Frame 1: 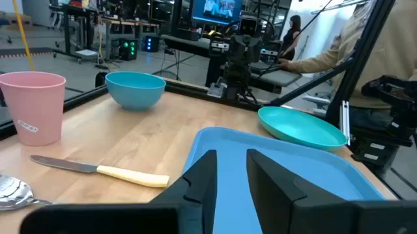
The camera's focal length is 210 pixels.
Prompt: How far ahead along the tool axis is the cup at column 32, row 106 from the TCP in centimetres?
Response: 20.4 centimetres

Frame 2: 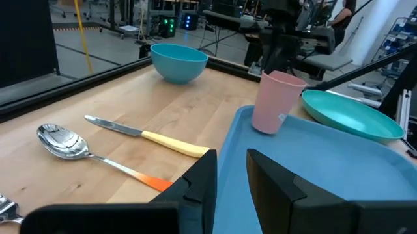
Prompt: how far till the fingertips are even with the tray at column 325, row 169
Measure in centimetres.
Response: 22.1 centimetres

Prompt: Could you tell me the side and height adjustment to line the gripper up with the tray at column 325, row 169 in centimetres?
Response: right by 19.3 centimetres, then down by 15.5 centimetres

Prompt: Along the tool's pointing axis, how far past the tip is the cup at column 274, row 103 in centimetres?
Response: 27.2 centimetres

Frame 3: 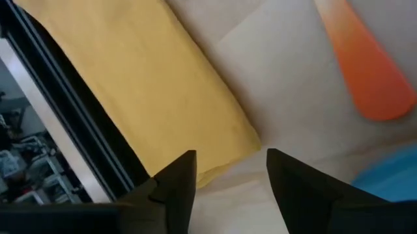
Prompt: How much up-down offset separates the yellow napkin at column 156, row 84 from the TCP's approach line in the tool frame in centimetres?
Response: up by 2.5 centimetres

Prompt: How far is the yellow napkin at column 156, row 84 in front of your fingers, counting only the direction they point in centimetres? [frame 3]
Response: 6.2 centimetres

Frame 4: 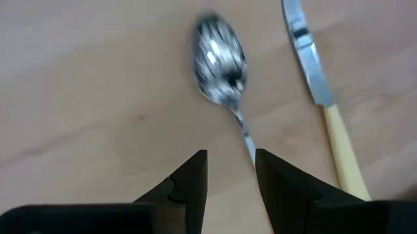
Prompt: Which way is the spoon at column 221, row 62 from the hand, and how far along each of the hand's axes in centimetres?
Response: left by 0.3 centimetres, then up by 4.3 centimetres, then forward by 4.8 centimetres

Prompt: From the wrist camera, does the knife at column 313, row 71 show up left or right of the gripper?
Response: right

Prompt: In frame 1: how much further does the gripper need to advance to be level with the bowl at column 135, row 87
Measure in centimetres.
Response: 39.6 centimetres

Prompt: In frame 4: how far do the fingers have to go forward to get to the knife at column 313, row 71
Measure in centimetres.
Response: 9.1 centimetres

